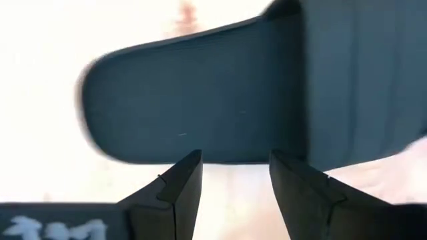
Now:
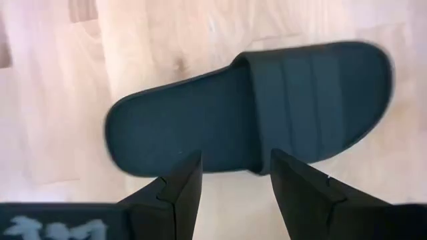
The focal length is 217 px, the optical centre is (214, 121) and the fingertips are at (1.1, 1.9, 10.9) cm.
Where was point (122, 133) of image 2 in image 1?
[105, 102]
